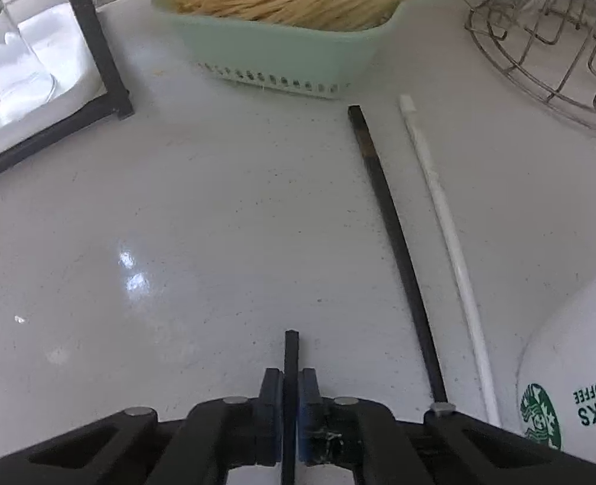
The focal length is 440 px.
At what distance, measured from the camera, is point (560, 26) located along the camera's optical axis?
302 millimetres

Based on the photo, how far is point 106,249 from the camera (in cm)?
20.6

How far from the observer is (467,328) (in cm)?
18.4

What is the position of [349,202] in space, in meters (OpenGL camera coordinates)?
(0.025, 0.020, -0.216)

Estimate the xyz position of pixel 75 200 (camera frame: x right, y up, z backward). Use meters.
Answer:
(-0.121, 0.025, -0.222)

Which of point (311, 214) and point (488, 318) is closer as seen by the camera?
point (488, 318)

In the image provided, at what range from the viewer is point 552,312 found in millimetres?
186

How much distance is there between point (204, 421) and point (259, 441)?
15mm

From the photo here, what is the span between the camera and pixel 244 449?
92mm

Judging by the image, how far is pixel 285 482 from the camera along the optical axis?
0.15 metres

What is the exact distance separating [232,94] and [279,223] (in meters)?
0.10

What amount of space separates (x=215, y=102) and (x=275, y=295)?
129 mm

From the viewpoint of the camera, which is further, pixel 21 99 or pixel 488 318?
pixel 21 99

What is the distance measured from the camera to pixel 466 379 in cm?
17.3

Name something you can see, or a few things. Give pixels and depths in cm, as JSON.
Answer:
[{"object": "white chopstick", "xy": [454, 253], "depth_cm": 20.0}, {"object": "black chopstick", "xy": [290, 355], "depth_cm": 17.7}]

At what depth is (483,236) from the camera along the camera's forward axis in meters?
0.21

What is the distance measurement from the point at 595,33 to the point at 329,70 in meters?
0.29

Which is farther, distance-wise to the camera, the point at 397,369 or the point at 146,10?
the point at 146,10
